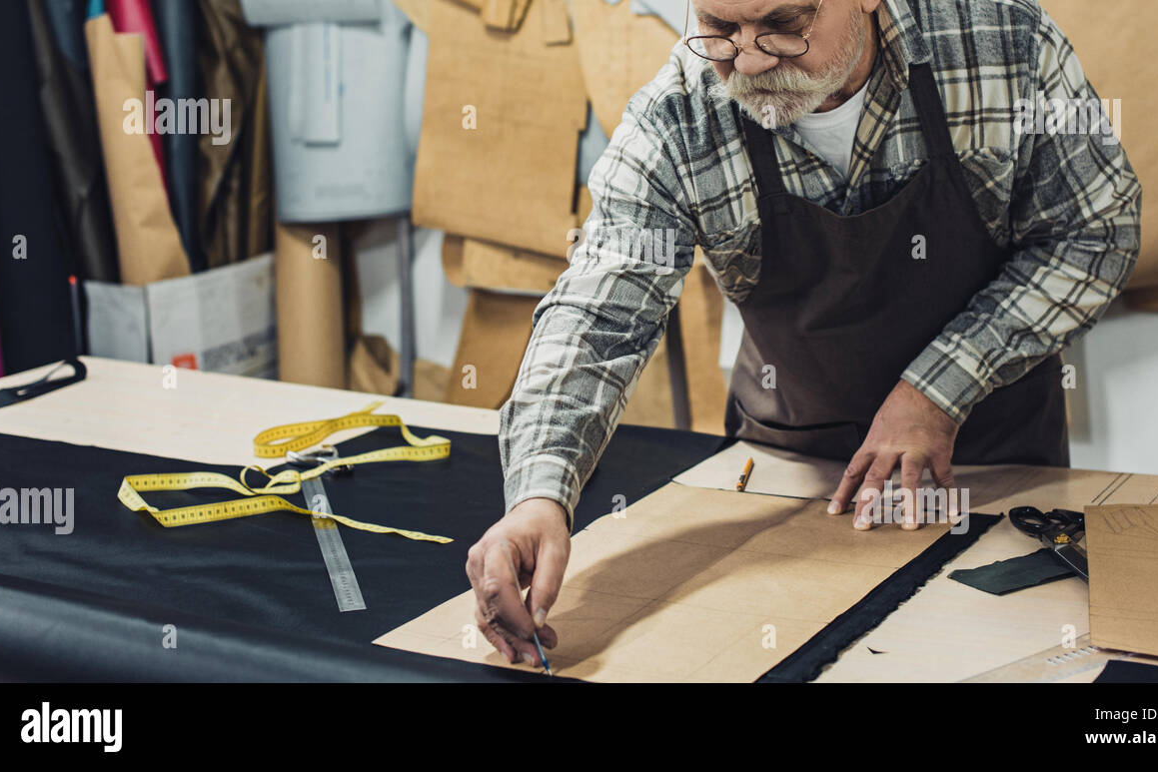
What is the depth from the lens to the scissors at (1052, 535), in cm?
119.4
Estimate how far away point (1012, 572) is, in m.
1.121
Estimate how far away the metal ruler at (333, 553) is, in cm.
126.8
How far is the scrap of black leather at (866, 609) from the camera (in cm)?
106.0
